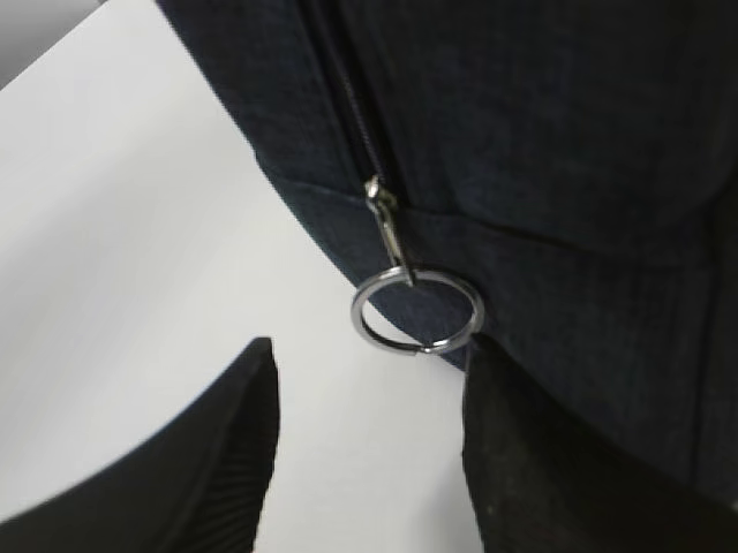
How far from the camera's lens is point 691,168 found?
62 millimetres

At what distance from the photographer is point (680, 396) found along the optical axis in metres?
0.095

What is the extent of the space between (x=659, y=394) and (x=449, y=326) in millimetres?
52

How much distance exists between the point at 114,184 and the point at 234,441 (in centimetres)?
31.5

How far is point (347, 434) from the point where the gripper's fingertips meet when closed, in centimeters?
7.0

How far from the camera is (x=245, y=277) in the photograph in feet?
0.821

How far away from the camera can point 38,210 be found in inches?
15.11

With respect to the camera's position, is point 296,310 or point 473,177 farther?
point 296,310

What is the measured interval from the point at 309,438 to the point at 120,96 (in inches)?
14.27

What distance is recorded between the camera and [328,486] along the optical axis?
17.5cm

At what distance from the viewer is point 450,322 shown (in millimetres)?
136

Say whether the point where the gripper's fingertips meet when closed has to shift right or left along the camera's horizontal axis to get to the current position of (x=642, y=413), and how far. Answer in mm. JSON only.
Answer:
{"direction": "right", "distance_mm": 51}

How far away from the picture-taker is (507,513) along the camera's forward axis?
3.44 inches

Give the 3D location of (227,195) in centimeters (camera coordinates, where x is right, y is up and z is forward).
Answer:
(-7.5, 3.1, 29.6)

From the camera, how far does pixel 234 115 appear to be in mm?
112

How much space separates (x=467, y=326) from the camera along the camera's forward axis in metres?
0.127

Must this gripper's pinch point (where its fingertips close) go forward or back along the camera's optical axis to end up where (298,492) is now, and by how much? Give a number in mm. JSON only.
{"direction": "forward", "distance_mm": 57}

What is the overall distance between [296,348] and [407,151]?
0.447 feet

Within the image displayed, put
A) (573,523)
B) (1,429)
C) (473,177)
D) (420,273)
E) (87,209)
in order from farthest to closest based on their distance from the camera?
(87,209) > (1,429) > (420,273) > (473,177) > (573,523)

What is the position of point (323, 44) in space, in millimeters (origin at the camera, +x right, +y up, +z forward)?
(-7, 31, 84)

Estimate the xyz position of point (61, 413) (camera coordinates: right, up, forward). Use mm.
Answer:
(-134, -68, 247)

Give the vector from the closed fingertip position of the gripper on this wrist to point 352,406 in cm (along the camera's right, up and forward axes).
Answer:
(-0.5, -2.5, 6.7)

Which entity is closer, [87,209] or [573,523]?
[573,523]

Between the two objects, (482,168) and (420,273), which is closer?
(482,168)

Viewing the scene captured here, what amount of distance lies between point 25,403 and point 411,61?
0.267 metres

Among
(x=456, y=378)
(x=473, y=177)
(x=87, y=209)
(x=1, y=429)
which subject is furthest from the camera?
(x=87, y=209)

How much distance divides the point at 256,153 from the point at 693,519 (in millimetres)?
99
